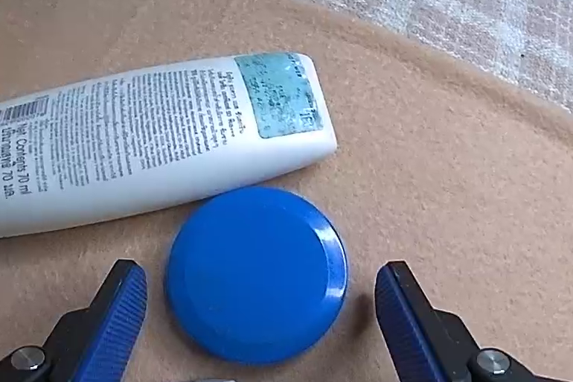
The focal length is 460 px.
Which border of the image, right or left, is nearer to the white tube? Answer: left
Suppose the white tube and a cup placed at the exact middle of the image trade positions. Which way does the white tube travel, right or left? Answer: right
If the photo is cropped starting at the upper edge, would the blue cap at (258, 263) be removed before the white tube? Answer: no
